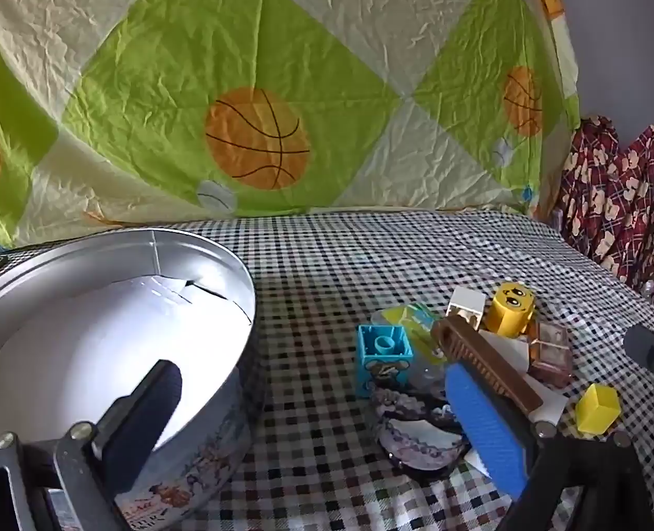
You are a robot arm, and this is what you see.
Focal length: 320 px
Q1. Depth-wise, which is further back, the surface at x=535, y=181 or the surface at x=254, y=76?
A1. The surface at x=535, y=181

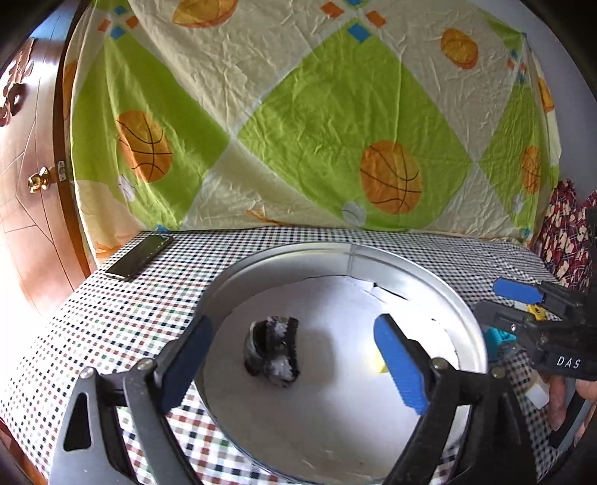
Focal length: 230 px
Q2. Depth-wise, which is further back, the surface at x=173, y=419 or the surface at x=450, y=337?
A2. The surface at x=450, y=337

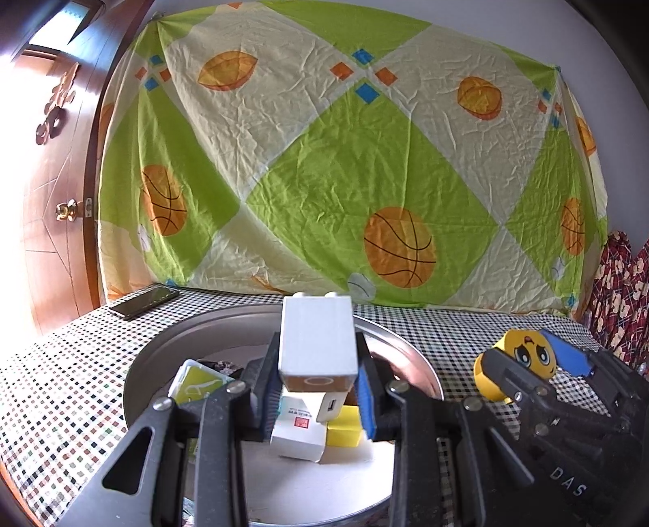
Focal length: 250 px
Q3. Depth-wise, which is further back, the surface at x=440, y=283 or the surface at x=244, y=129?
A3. The surface at x=440, y=283

